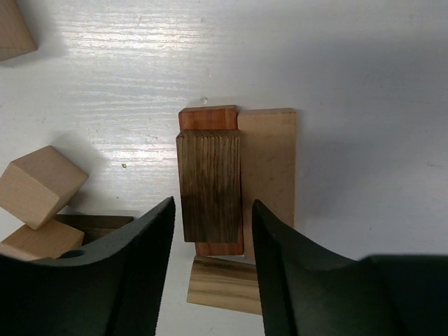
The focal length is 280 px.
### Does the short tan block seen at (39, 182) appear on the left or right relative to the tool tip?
left

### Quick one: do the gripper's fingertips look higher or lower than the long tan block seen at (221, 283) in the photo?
higher

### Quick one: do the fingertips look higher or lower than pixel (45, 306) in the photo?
higher

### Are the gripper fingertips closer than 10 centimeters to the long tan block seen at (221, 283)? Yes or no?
yes

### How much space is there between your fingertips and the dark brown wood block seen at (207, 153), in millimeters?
roughly 34 millimeters

